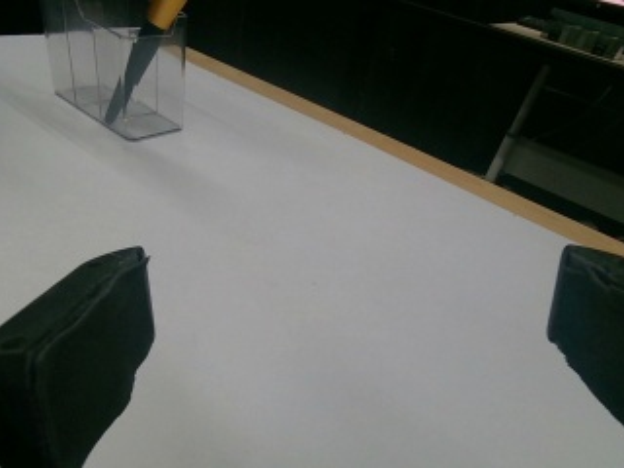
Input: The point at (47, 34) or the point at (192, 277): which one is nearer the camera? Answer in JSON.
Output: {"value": "point at (192, 277)"}
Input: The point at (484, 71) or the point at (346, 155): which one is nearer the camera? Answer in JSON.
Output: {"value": "point at (346, 155)"}
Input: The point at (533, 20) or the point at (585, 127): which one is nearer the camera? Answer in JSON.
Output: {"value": "point at (533, 20)"}
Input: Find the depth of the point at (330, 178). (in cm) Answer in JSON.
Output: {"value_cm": 38.8}
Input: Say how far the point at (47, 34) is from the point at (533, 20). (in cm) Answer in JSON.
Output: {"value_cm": 136.6}
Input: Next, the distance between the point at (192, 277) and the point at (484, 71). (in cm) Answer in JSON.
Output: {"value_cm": 174.1}
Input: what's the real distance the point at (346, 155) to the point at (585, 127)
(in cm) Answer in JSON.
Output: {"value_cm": 151.5}
